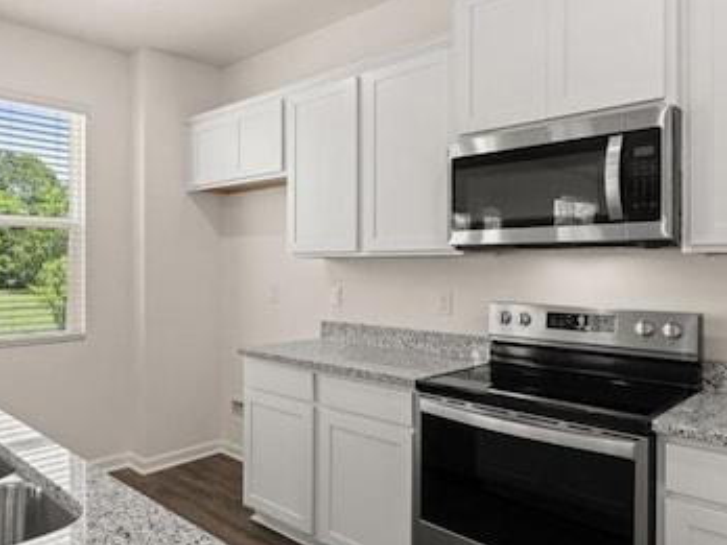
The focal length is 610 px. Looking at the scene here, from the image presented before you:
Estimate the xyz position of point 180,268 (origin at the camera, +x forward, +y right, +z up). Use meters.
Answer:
(3.97, -1.24, 0.03)

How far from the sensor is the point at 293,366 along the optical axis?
279 centimetres

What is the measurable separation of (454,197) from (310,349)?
43.4 inches

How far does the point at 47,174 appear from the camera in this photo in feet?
11.5

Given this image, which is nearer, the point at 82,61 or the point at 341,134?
the point at 341,134

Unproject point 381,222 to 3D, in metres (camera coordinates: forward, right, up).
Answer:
(2.87, 0.07, 0.24)

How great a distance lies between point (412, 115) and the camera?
2.74m

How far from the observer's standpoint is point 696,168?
2051mm

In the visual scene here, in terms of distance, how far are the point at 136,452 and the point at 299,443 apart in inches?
64.8

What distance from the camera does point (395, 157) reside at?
2800mm

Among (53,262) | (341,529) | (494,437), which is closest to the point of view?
(494,437)

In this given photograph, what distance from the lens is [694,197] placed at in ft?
6.75

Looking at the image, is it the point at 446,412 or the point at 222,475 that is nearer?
the point at 446,412

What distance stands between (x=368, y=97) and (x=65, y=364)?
7.98 ft

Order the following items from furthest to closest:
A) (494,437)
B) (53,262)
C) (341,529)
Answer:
(53,262) → (341,529) → (494,437)

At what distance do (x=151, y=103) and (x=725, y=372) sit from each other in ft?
11.0

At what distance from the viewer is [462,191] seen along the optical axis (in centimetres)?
247

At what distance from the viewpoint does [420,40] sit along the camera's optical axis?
2.96 m

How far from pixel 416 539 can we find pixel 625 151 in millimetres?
1536

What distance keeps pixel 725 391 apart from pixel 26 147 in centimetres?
363

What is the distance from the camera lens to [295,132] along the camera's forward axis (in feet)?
10.6

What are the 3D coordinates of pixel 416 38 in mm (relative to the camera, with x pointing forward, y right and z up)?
(3190, 256, 1206)
